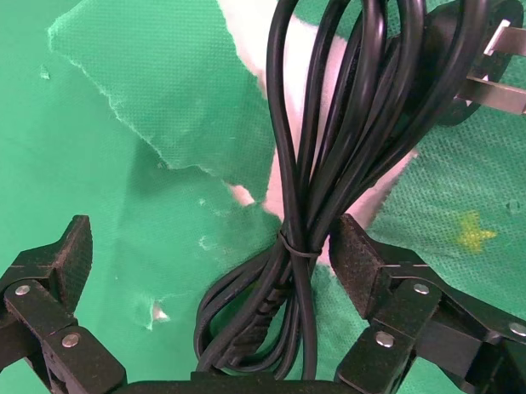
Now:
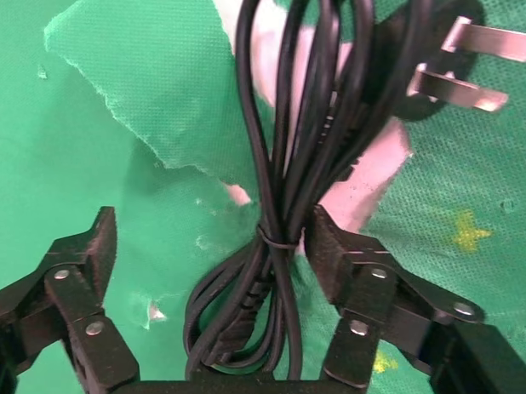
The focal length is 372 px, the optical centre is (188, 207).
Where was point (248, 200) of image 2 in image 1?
[252, 201]
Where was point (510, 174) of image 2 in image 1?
[516, 175]
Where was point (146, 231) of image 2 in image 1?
[149, 231]
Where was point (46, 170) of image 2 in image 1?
[49, 171]
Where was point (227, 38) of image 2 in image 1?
[232, 39]
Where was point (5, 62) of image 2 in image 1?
[8, 63]
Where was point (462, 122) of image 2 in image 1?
[468, 123]
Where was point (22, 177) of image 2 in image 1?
[25, 177]
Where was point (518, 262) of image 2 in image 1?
[524, 263]
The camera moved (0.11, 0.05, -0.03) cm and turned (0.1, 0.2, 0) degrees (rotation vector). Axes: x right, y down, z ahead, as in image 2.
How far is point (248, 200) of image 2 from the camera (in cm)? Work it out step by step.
Same point in image 1: (252, 201)
Lens distortion: small
Without the rotation = (252, 201) rotated by (-0.1, -0.2, 0) degrees = (251, 202)
Shift in x = 251 − 248 = 3 px, too small to triangulate
Depth by eye ≈ 18.0 cm
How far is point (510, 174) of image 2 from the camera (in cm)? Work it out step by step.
Same point in image 1: (516, 175)
Lens distortion: small
Without the rotation = (516, 175) rotated by (-0.1, -0.2, 0) degrees = (514, 176)
Shift in x = 514 − 510 = 4 px, too small to triangulate
Depth by eye ≈ 13.1 cm
